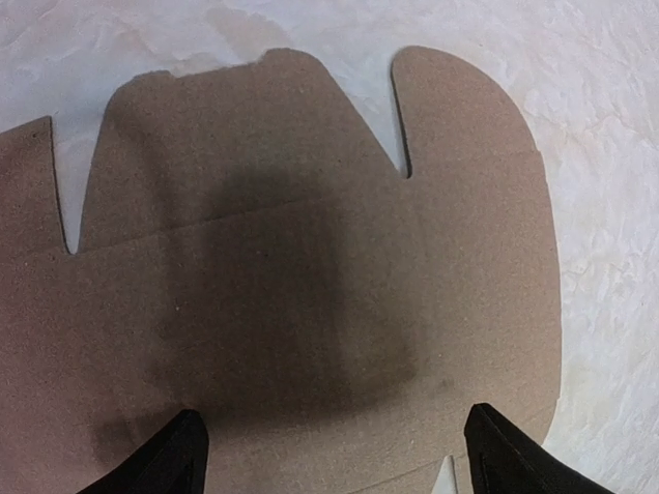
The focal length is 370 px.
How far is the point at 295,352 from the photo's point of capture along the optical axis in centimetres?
10.4

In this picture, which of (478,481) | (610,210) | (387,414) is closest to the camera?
(478,481)

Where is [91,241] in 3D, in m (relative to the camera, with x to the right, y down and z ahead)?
(-0.067, -0.001, 0.088)

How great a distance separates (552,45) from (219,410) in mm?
195

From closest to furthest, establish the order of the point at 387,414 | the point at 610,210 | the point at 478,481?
1. the point at 478,481
2. the point at 387,414
3. the point at 610,210

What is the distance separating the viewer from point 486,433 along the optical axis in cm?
8.0

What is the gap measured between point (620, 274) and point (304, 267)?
0.155 m

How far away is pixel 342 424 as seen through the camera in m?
0.109

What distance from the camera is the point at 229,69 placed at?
0.313 feet

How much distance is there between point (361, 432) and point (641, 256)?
6.72 inches

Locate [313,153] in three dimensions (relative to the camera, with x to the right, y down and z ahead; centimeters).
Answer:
(-0.5, -2.7, 10.3)

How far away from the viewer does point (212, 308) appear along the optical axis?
9.8cm

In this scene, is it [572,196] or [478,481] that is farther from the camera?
[572,196]

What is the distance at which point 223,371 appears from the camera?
9.9 cm

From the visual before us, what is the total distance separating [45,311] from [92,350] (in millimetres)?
19

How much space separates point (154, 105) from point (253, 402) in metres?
0.092

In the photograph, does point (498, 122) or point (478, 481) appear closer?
point (478, 481)

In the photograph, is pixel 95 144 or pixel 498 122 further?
pixel 498 122

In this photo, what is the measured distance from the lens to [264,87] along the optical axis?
9.8 cm

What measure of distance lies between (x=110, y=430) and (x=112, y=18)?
0.130m

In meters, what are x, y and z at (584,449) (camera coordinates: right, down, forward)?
(0.140, 0.111, 0.144)

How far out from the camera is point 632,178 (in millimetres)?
142

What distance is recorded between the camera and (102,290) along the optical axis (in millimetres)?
90
